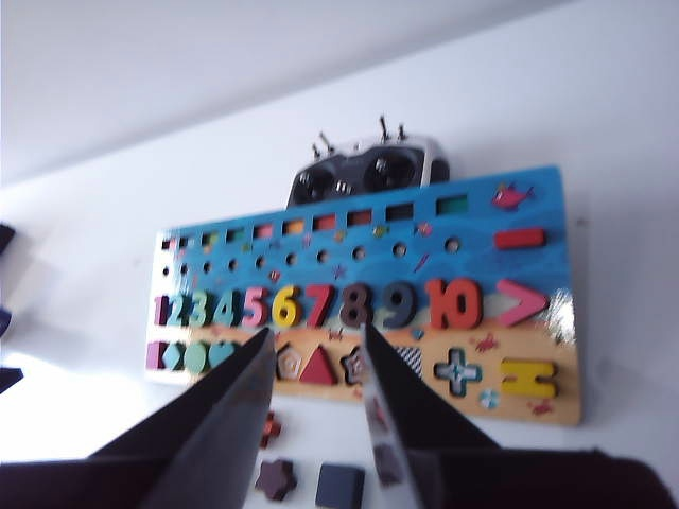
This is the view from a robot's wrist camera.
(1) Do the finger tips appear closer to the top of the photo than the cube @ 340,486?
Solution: yes
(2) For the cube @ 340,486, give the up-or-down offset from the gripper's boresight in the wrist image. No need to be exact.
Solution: down by 0.22 m
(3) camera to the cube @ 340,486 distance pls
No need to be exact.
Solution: 0.35 m
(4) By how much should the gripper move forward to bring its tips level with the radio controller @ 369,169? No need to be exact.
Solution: 0.33 m
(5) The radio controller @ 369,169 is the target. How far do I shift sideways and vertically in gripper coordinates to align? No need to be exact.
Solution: right by 0.03 m and down by 0.04 m
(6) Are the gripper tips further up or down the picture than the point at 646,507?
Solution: up
